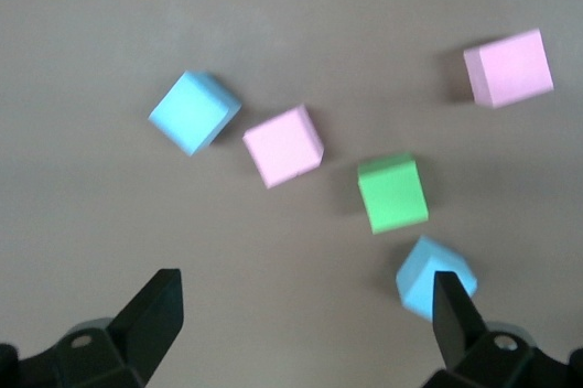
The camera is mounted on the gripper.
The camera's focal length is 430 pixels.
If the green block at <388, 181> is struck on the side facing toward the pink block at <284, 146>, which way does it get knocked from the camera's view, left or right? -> Right.
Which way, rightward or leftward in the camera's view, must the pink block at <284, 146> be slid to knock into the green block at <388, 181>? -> Rightward.
